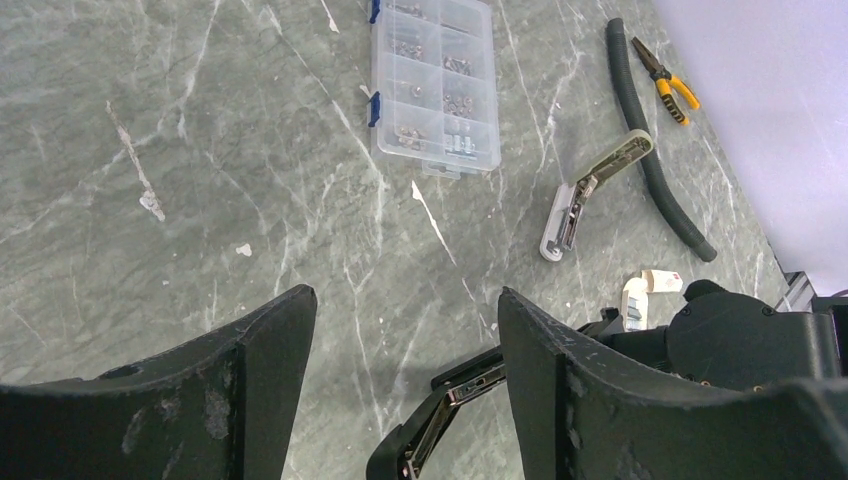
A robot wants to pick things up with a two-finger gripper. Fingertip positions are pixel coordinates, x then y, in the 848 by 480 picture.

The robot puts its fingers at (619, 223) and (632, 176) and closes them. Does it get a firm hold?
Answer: No

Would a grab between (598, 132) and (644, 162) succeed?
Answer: Yes

